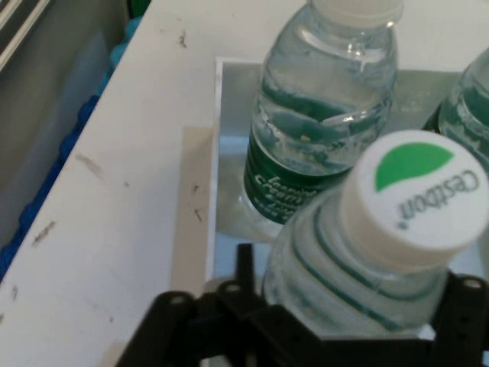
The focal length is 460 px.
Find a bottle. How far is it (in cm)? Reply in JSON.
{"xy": [323, 102], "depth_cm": 18.1}
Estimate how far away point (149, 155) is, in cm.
32.7
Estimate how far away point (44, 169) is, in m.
0.718
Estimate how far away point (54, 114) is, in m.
0.701
